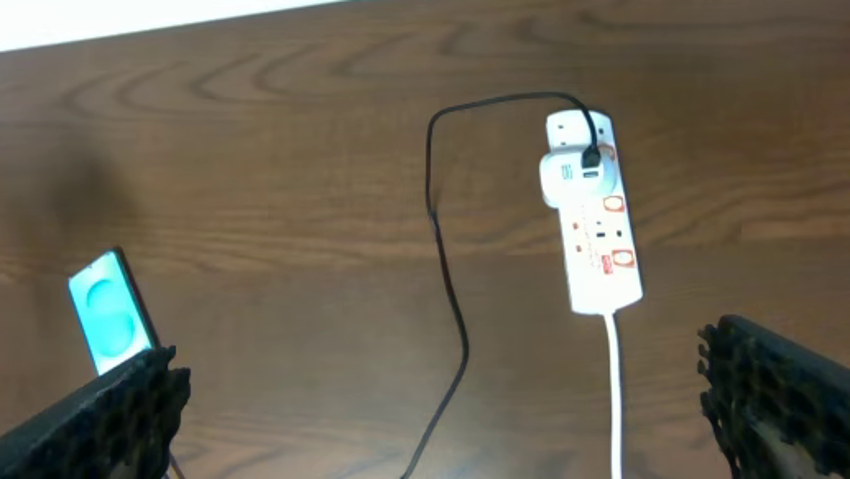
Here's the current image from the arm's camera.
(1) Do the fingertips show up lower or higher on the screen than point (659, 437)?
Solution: higher
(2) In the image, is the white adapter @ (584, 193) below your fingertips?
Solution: no
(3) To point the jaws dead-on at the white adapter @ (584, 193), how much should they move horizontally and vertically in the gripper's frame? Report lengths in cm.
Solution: right by 15.1 cm / down by 14.8 cm
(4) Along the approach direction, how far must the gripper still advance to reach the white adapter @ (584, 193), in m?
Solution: 0.380 m
